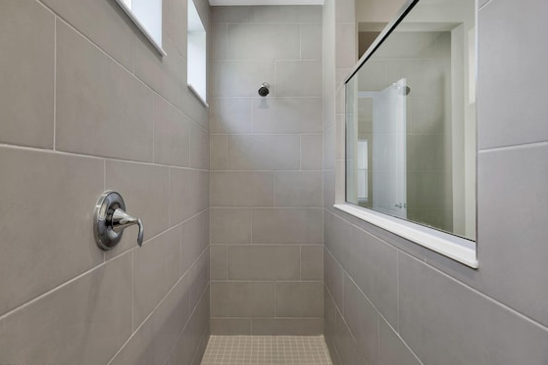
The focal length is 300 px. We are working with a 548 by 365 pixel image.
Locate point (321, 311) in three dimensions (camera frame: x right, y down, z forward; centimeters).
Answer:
(35, 97, 226)

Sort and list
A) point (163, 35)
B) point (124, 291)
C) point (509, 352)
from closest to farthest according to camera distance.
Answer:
point (509, 352) < point (124, 291) < point (163, 35)

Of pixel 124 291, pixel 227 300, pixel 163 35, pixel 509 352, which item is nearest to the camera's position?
pixel 509 352

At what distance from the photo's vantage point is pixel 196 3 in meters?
1.77

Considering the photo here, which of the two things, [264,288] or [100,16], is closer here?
[100,16]

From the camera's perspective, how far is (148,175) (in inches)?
39.6

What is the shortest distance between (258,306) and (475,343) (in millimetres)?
1862

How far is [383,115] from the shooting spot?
131cm

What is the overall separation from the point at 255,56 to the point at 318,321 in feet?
6.71

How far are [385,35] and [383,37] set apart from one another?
0.06 ft

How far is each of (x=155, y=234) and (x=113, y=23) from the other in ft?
2.21

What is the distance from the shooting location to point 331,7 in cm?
193

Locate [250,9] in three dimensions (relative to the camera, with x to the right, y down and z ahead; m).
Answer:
(-0.18, -1.30, 2.23)

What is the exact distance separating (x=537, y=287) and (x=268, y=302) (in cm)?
201

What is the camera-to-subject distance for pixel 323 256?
2254 millimetres

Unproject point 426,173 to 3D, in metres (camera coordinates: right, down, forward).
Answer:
(0.49, -0.03, 0.99)

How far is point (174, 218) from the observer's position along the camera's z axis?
1310mm

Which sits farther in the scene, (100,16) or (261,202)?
(261,202)

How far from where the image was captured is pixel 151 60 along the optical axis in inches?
40.6

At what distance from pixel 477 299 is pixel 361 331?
2.83 feet

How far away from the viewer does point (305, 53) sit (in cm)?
225

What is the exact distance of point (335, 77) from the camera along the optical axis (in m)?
1.86

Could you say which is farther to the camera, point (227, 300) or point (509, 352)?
point (227, 300)
